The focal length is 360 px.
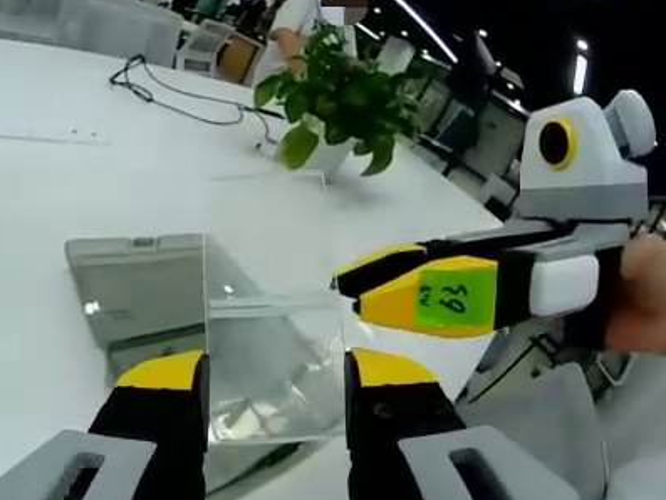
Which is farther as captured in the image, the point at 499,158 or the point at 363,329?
the point at 499,158

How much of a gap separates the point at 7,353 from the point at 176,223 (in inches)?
10.24

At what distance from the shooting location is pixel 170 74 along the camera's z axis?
0.903m

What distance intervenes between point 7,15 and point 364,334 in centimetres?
182.4

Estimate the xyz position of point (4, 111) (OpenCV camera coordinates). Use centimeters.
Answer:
(-49.6, -19.5, 33.1)

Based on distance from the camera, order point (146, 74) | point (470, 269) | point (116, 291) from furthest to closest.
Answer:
point (146, 74), point (116, 291), point (470, 269)

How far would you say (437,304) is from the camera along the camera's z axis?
0.117 meters

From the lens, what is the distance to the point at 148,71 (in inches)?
32.31

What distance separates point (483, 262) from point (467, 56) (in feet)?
6.927

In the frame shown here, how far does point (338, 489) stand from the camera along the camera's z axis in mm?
239

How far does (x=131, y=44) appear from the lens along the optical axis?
34.14 inches

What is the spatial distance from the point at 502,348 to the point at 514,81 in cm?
507.3

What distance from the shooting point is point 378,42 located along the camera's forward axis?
4807 mm

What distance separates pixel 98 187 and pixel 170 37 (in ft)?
2.962

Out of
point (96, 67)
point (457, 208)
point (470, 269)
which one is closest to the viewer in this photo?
point (470, 269)

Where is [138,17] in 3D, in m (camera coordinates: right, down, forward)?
(-0.615, -0.750, 0.836)

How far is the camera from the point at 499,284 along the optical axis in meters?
0.116

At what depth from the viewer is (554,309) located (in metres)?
0.114

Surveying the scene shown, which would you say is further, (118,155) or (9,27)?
(9,27)

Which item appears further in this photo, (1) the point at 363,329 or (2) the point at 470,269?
(1) the point at 363,329

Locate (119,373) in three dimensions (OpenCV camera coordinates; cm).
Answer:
(-12.6, 8.2, 18.0)

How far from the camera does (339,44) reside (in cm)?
65.1

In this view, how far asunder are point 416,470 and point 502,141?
5.846 metres
